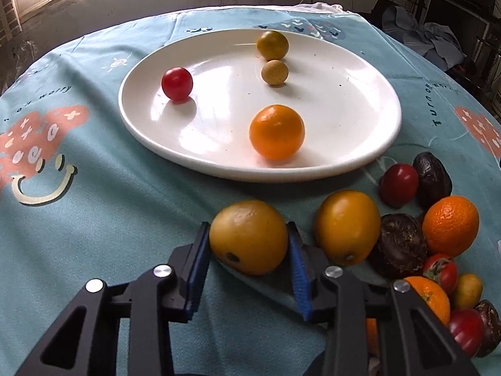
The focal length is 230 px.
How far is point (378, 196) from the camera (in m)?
0.146
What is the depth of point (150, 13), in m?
0.766
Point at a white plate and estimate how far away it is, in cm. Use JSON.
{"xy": [349, 108], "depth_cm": 20.3}
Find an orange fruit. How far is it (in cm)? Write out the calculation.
Position in the image: (277, 132)
Edge pixels: (257, 152), (296, 112)
Apparent span = sqrt((296 - 257)**2 + (152 - 112)**2) = 56 px
True span ~ 3.5 cm
Depth = focal length * true span / apparent span = 230 * 3.5 / 56 = 14.4 cm
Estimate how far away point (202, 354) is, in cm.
8.4
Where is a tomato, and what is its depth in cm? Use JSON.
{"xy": [176, 82], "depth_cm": 18.6}
